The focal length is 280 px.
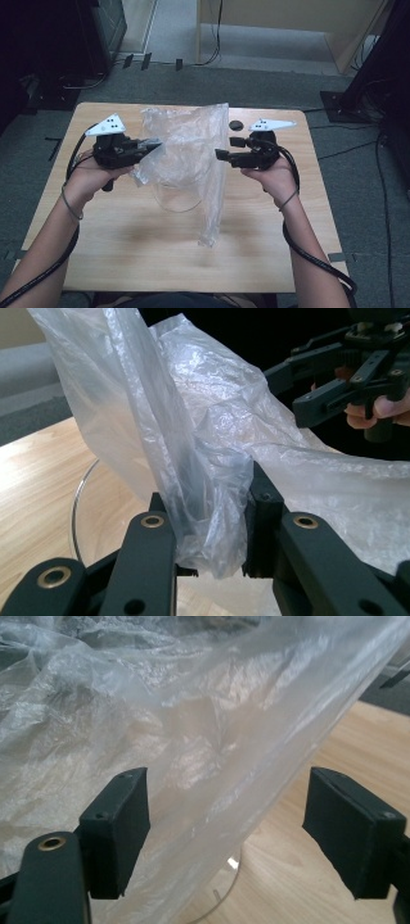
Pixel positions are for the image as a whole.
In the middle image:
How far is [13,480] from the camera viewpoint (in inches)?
13.15

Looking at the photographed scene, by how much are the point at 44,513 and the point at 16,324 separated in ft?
4.680

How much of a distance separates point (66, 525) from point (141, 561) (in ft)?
0.928

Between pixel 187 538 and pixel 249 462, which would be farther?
pixel 249 462

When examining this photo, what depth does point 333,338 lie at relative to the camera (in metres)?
0.273

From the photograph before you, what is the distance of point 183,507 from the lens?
3.60 inches

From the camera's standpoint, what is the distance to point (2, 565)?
0.256 meters

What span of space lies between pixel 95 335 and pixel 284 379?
203 millimetres

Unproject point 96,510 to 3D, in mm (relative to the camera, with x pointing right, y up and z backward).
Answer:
(-131, -58, -328)

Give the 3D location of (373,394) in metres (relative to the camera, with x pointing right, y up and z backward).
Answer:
(0.122, 0.049, -0.210)

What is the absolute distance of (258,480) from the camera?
0.325ft

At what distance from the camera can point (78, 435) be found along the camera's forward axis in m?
0.425

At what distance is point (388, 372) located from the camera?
0.212 m

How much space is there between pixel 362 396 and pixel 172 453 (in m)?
0.178

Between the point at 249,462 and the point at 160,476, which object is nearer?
the point at 160,476

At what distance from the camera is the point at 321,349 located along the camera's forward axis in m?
0.265

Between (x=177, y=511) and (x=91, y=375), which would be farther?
(x=91, y=375)

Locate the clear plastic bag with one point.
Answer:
(197,436)
